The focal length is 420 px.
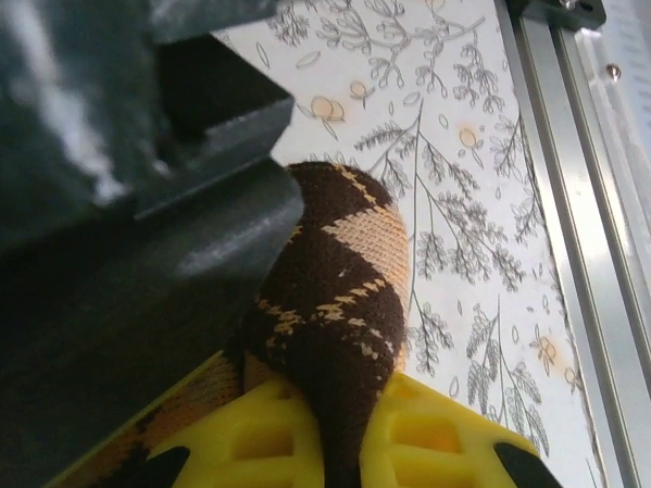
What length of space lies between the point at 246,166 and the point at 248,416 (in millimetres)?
41

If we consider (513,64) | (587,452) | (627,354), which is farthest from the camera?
(513,64)

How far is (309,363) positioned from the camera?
2.96 inches

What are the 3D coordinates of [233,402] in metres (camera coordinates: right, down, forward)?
(-0.016, 0.027, 0.073)

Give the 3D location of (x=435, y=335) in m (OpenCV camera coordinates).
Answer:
(0.040, 0.033, 0.152)

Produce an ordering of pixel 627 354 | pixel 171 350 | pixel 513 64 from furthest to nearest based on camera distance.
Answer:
pixel 513 64 > pixel 627 354 > pixel 171 350

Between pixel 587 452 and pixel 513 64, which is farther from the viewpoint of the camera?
pixel 513 64

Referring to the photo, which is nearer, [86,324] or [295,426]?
[86,324]

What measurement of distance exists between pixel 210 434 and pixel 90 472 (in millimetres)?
45

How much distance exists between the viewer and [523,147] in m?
0.200

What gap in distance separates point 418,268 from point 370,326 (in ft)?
0.267

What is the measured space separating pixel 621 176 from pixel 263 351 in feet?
0.748

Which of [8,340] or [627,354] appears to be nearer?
[8,340]

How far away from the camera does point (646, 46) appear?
273 millimetres

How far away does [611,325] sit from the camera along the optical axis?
0.187 metres

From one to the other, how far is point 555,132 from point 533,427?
0.145 metres

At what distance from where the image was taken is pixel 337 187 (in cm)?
9.2

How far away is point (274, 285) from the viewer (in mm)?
83

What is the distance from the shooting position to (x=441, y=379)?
14.8 centimetres

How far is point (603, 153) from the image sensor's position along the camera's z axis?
0.730 ft

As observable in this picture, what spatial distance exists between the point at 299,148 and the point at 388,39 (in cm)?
7.6

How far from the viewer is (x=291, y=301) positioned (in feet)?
0.264

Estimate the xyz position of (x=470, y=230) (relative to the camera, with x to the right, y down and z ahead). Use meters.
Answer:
(0.059, -0.005, 0.172)
